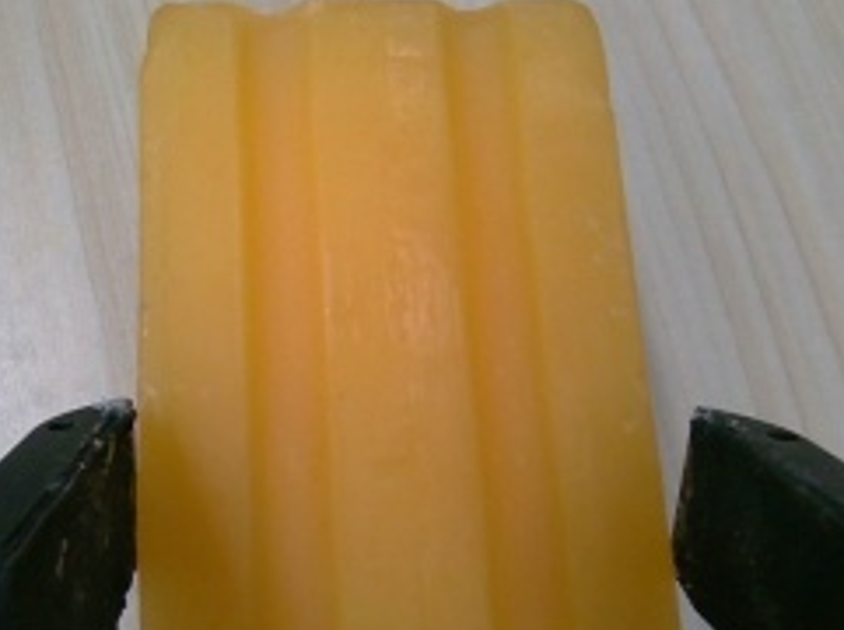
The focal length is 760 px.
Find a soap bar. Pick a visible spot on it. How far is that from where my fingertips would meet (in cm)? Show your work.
Where the fingertips would meet: pixel (391, 435), depth ≈ 11.2 cm
Soap bar: pixel (400, 533), depth ≈ 10.1 cm
Forward = object depth - fingertip depth = 10.1 - 11.2 = -1.1 cm
Right of the fingertips ≈ 0.0 cm
Down from the fingertips ≈ 1.2 cm
Distance = sqrt(forward^2 + right^2 + down^2) = sqrt((-1.1)^2 + 0.0^2 + 1.2^2) = 1.6 cm
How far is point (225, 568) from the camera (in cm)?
10.2
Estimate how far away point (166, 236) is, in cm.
11.0
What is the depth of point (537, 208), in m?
0.110
